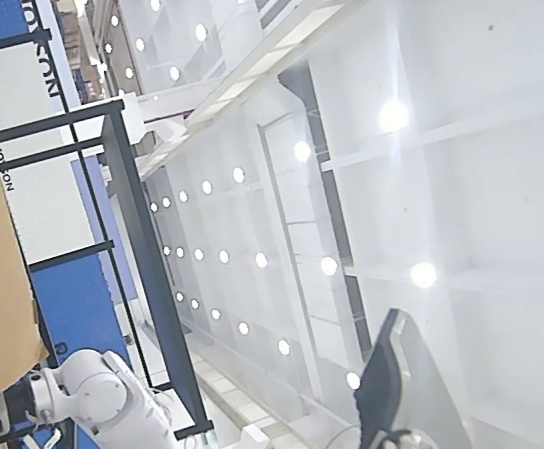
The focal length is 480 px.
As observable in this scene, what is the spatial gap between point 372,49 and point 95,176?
12.629 feet

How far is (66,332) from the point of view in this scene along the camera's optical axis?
287.8 centimetres

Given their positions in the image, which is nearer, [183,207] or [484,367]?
[484,367]

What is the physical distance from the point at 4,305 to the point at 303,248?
6779mm

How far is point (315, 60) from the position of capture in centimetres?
644.9

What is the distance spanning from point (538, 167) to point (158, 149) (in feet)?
17.706

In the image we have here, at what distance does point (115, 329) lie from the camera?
3.007 metres

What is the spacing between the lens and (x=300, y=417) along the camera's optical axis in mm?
7305

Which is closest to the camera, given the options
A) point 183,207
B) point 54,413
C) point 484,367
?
point 54,413

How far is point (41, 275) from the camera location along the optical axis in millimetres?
2790

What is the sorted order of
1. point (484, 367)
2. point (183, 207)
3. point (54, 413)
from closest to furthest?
1. point (54, 413)
2. point (484, 367)
3. point (183, 207)

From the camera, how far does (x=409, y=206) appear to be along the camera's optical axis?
582.5 cm

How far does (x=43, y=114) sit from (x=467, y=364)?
16.476 ft

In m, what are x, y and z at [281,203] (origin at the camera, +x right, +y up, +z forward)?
(0.123, 0.295, 7.309)

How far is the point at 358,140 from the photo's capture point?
6196 millimetres

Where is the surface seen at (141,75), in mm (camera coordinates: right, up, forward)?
(-2119, 2461, 7970)

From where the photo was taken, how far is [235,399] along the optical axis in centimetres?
776.7

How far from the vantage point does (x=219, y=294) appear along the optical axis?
8383mm

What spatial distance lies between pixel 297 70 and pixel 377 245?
99.09 inches

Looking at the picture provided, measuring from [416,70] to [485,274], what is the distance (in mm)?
2161

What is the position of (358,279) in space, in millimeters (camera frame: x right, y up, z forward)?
(1111, -732, 6660)
